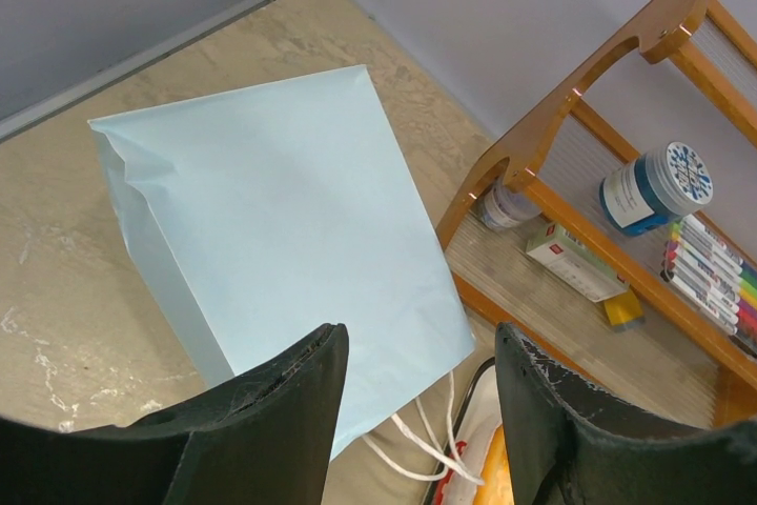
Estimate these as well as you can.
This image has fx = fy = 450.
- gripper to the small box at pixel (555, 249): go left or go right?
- right
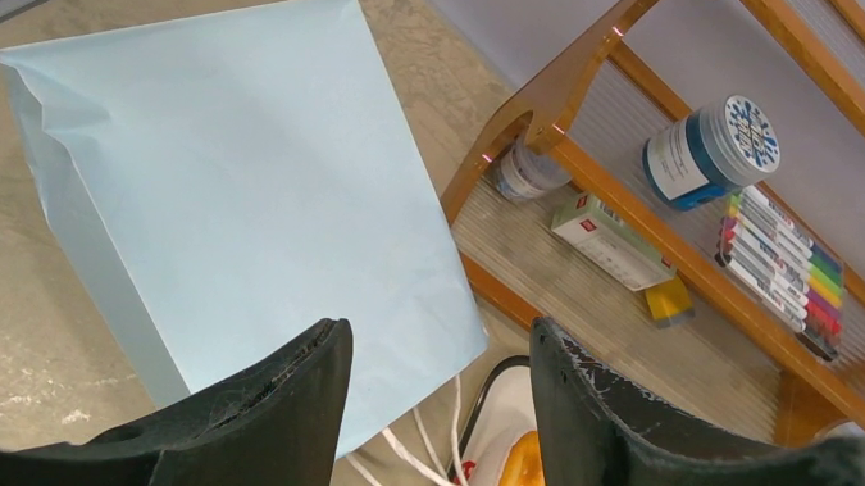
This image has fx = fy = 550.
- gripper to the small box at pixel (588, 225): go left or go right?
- right
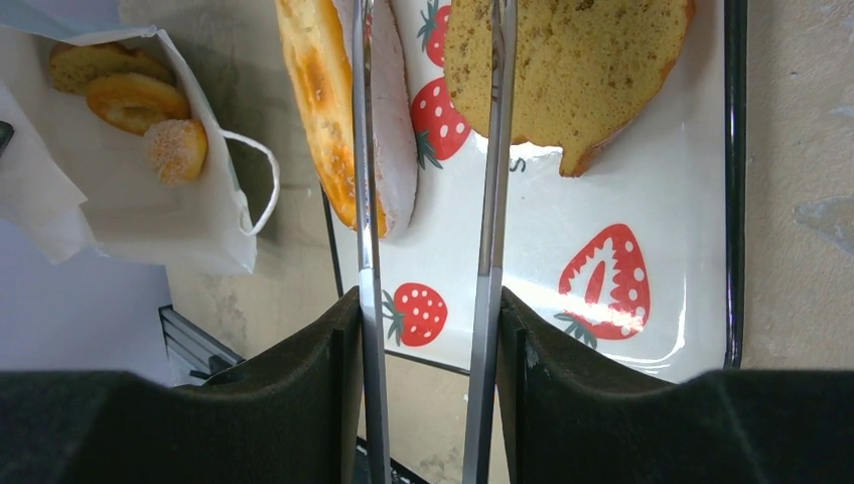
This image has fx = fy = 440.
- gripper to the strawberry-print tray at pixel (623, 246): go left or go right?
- right
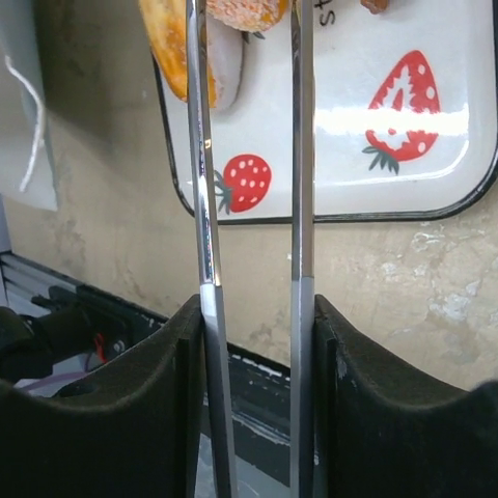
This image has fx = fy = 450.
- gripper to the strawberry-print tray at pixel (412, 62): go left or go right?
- right
